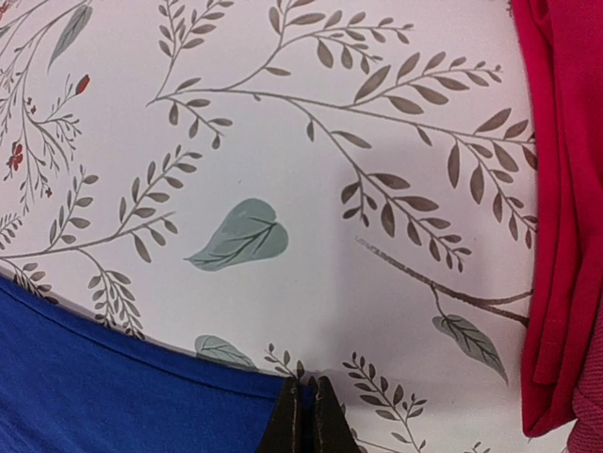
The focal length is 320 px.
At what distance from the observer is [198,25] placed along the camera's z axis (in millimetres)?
89

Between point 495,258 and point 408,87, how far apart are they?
0.187ft

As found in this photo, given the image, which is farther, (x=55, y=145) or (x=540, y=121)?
(x=55, y=145)

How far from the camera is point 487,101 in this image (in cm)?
8.2

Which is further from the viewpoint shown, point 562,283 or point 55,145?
point 55,145

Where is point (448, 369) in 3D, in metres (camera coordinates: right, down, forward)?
(0.047, 0.047, 0.089)

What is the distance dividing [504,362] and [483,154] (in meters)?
0.069

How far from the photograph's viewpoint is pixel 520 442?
0.088m

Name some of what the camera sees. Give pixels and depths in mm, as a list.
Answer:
- blue shirt (113, 377): 104 mm

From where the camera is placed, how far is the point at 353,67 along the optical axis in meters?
0.085

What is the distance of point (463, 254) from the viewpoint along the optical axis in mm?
86

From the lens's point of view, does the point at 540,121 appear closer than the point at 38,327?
Yes

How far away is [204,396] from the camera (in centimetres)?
9.9

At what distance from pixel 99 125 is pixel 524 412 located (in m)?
0.179

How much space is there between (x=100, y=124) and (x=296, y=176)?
0.074 m

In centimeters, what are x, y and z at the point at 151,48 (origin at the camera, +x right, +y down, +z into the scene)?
(-5.3, -6.1, 9.1)

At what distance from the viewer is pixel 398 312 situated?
90 mm

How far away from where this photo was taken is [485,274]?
0.086 metres
